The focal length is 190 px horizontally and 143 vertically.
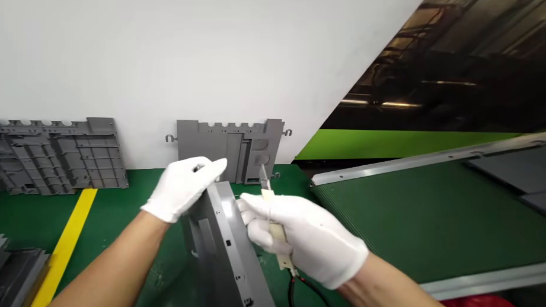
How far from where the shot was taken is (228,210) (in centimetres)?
22.6

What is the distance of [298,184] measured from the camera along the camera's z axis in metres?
0.91

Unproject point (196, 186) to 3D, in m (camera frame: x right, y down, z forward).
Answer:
(-0.095, 0.055, 0.220)

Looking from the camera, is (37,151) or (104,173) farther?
(104,173)

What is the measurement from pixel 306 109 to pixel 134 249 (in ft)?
2.35

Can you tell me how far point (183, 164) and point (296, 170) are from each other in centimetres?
83.9

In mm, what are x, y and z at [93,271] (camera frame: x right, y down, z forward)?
(-192, 173, 156)

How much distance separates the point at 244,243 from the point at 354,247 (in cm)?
10.9

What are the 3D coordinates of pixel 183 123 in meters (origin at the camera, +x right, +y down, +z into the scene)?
(-0.288, -0.134, 0.573)

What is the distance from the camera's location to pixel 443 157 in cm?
100.4

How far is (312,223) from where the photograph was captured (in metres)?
0.19

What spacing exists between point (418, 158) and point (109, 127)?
3.933ft

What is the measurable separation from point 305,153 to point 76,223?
1334 millimetres

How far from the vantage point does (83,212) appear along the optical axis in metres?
0.48

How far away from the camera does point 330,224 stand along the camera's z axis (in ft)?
0.63

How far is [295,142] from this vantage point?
89.2cm

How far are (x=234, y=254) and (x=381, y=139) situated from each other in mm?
1556

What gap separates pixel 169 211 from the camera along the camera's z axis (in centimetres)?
20.7

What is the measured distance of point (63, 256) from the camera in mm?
376
